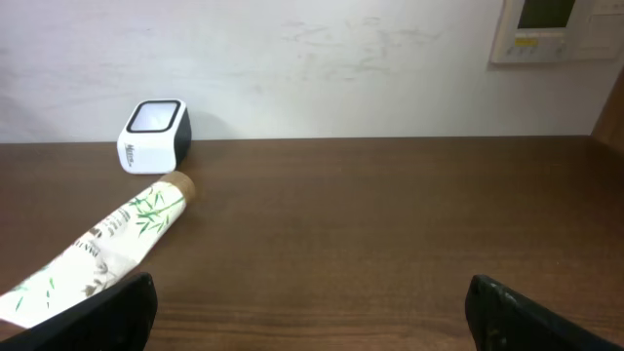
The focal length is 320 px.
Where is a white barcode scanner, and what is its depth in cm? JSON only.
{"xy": [154, 136], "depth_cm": 49.2}
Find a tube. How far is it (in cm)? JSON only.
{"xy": [111, 248], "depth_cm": 30.0}
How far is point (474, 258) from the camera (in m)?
0.34
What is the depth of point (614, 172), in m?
0.50
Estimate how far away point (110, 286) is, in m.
0.30
